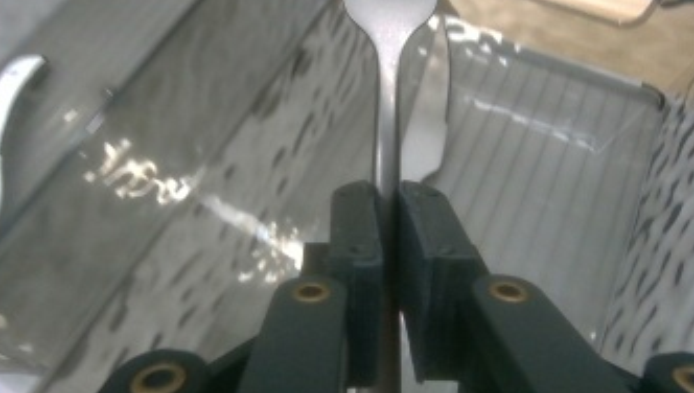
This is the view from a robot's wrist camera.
<question>How much more remote from the camera is the point at (x=680, y=201) than the point at (x=440, y=335), in centimetres?</question>
<answer>Compared with the point at (x=440, y=335), the point at (x=680, y=201) is farther from the lens by 10.2 cm.</answer>
<question>which is deeper the metal utensil @ (x=387, y=1) or the point at (x=655, y=228)</question>
<answer>Comparing the metal utensil @ (x=387, y=1) with the point at (x=655, y=228), the object at greater depth is the point at (x=655, y=228).</answer>
<question>Can you tell how far the point at (x=30, y=289) is from the camera, in centimetres?</question>
<answer>From where the picture was taken, the point at (x=30, y=289) is about 15.1 cm away.</answer>
<question>How far back from the lens is the point at (x=145, y=113), in centimetres?</question>
<answer>By my estimate, the point at (x=145, y=113) is 16.8 cm from the camera.</answer>
<question>Estimate the distance between the camera and the point at (x=383, y=17). Answer in centimetres.</question>
<answer>The depth of the point at (x=383, y=17) is 8.7 cm.</answer>
<question>Between the point at (x=145, y=113) and the point at (x=30, y=289), what's the distance, in centimetres?</question>
<answer>The real-world distance between the point at (x=145, y=113) and the point at (x=30, y=289) is approximately 7.1 cm.</answer>
